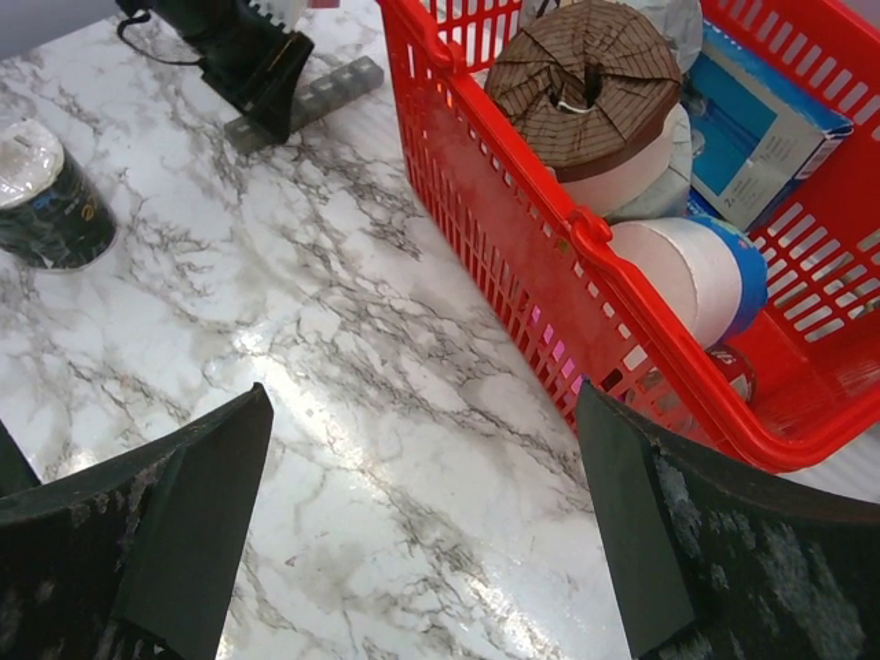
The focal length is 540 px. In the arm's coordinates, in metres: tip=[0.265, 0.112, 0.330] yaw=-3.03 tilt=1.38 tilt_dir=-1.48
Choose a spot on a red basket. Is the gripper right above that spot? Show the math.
Red basket: at (579, 310)
Spot straight below the gripper: (403, 551)
Error right in the image: about 0.107 m
Error up in the image: about 0.124 m
Image right, in the arm's axes = (cos(yaw), sin(yaw)) = (cos(-3.03), sin(-3.03)) = (-0.994, -0.111)
Image up, in the arm's axes = (-sin(yaw), cos(yaw)) = (0.111, -0.994)
Move = error right * image right + error up * image up = 0.107 * (-0.994, -0.111) + 0.124 * (0.111, -0.994) = (-0.093, -0.135) m
Goal = tip + move = (0.265, 0.112) + (-0.093, -0.135) = (0.172, -0.023) m
Length of the move = sqrt((-0.093)^2 + (-0.135)^2) = 0.164 m
Lined up (within 0.02 m)? 0.164 >= 0.02, so no
